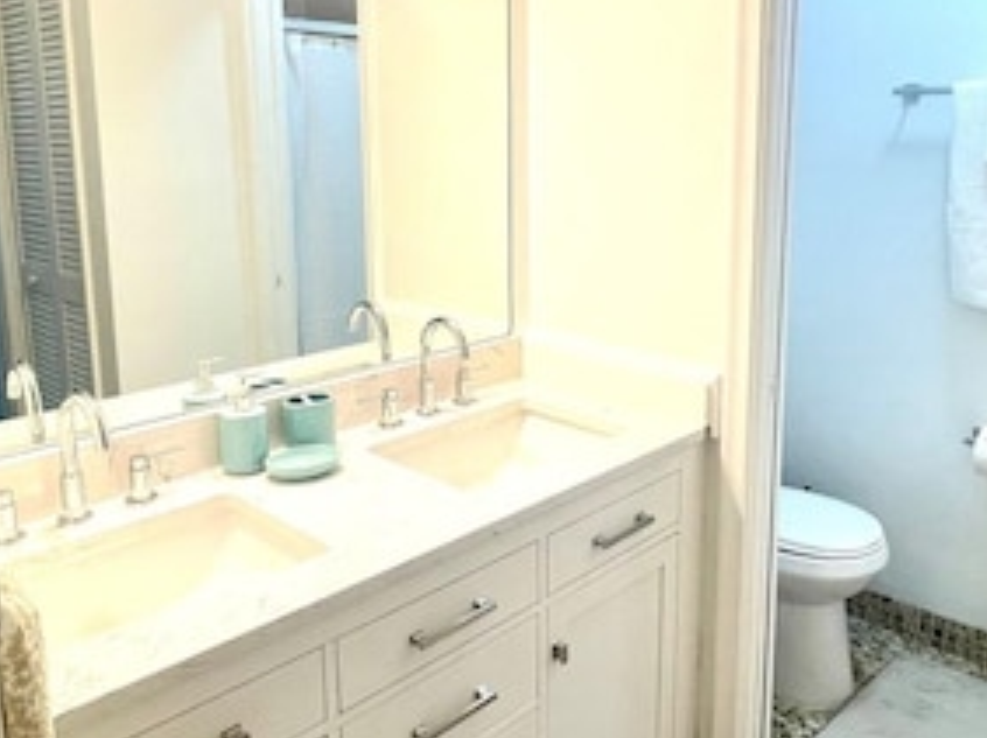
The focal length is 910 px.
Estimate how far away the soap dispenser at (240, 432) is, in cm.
162.6
